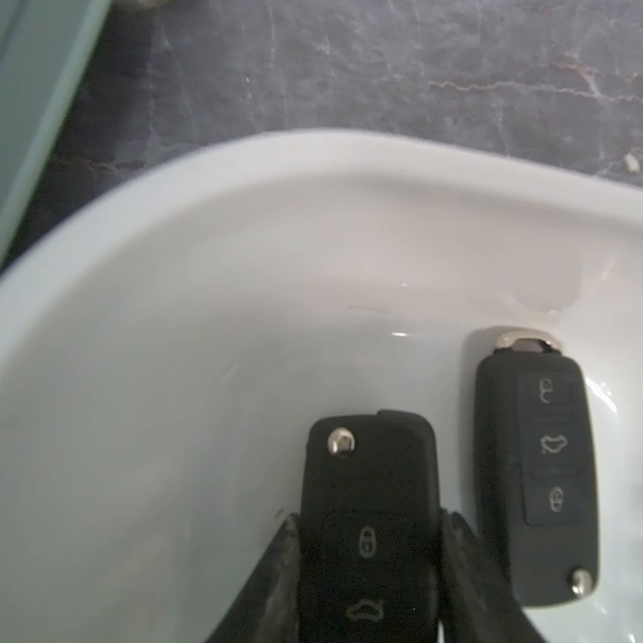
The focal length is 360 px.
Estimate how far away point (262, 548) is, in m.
0.10
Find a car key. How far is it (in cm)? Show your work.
Pixel: (368, 516)
Edge pixels: (299, 526), (439, 527)
Apparent size = √((439 - 299)² + (527 - 526)²) = 140 px
True size ≈ 3.2 cm
Distance from the camera = focal length · true size / apparent size = 360 · 3.2 / 140 = 8.2 cm
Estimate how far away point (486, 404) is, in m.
0.10
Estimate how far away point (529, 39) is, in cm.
13.8
